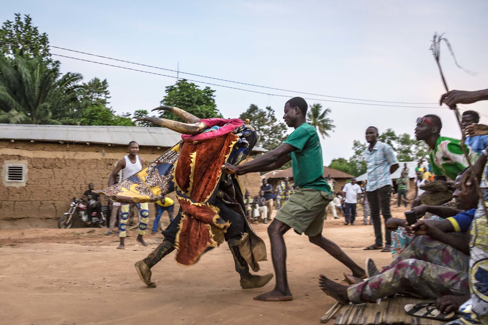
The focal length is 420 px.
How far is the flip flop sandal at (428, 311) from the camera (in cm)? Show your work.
Opposite edges: (404, 308), (458, 315)
Physical span ≈ 37.6 cm
Apparent span = sqrt((458 - 404)^2 + (315 - 308)^2) = 54 px
Distance = focal length * physical span / apparent span = 420 * 37.6 / 54 = 292.4 cm
